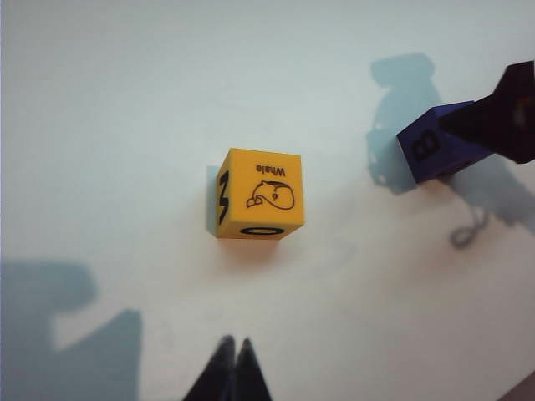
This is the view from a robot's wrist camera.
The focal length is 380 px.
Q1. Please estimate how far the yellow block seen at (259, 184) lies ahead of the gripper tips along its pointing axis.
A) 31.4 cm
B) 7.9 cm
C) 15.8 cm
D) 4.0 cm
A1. C

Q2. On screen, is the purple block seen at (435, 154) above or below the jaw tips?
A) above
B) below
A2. A

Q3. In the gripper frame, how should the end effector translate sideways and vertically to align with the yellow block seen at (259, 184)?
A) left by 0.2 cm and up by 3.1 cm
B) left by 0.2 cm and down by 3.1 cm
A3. B

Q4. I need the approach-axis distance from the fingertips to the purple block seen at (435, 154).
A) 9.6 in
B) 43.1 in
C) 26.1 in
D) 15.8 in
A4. A

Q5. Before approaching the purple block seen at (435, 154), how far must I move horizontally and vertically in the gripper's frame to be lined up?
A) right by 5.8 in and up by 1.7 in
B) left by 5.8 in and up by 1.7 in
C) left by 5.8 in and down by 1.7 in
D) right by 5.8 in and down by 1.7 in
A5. D

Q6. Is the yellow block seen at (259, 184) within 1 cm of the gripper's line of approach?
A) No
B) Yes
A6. A

